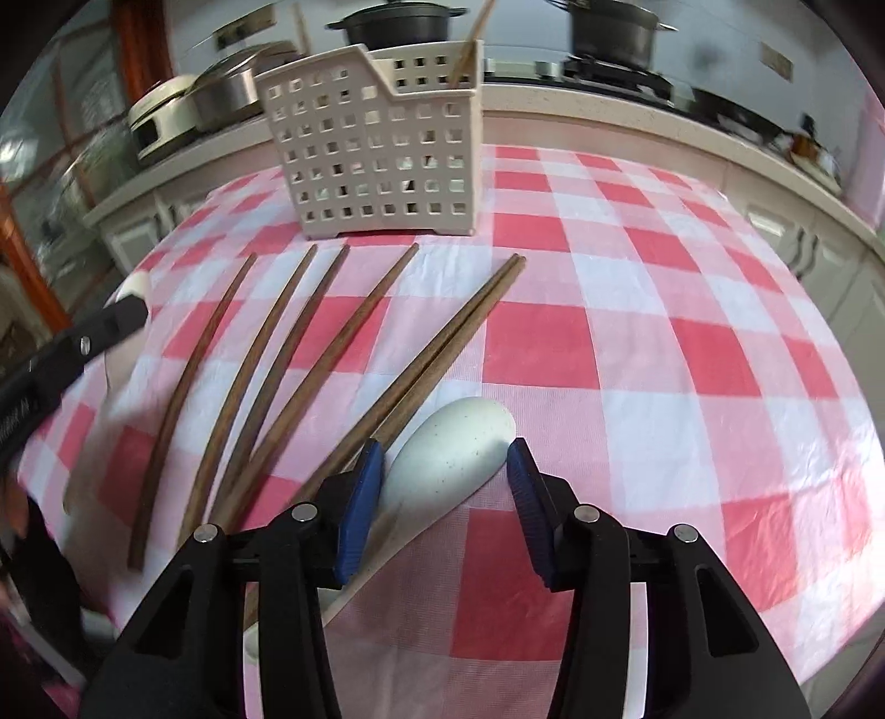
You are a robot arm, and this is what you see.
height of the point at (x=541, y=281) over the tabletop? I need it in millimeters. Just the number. 0
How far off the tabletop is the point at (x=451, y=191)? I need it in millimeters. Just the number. 37
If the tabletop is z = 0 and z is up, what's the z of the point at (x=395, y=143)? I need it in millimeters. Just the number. 74
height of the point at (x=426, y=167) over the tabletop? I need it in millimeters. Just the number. 55
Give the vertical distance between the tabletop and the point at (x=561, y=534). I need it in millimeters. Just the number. 42
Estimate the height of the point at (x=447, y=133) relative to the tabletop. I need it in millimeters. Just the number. 80
